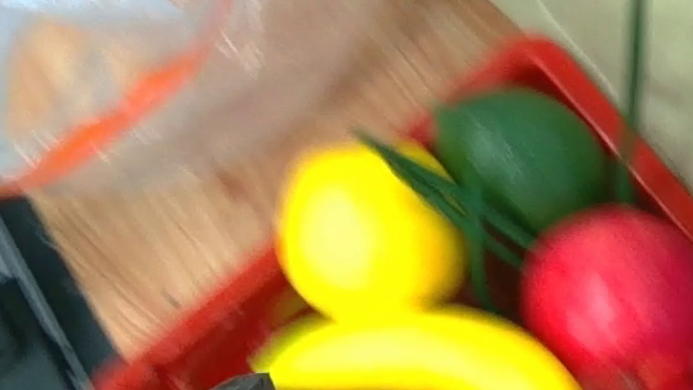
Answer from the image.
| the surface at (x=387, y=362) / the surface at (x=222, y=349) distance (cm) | 12.1 |
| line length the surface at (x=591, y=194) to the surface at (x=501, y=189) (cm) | 4.0 |
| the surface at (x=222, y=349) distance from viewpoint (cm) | 42.8 |
